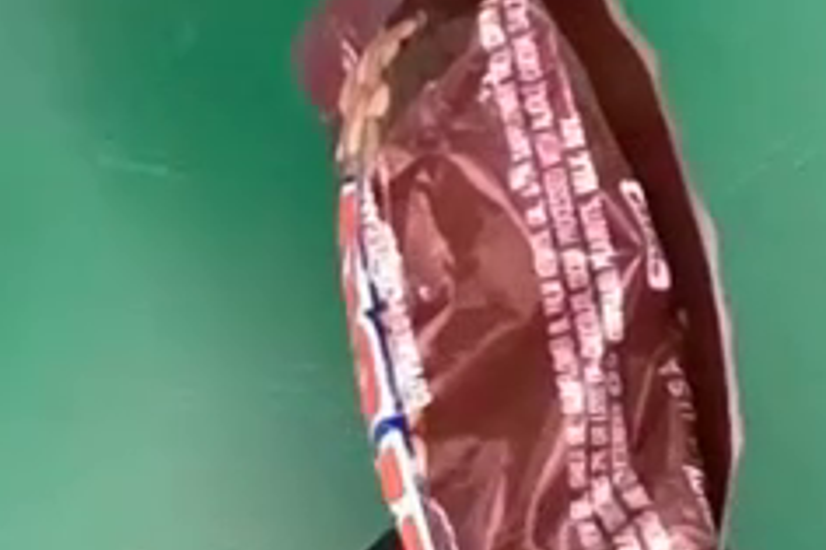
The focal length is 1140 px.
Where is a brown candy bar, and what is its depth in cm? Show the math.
Pixel: (530, 341)
Edges: (364, 425), (733, 364)
Apparent size = sqrt((733 - 364)^2 + (425 - 364)^2) = 374 px
True size: about 2.9 cm
Depth = focal length * true size / apparent size = 1140 * 2.9 / 374 = 8.8 cm
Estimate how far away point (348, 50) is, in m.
0.103
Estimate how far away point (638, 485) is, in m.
0.083
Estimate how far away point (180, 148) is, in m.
0.130
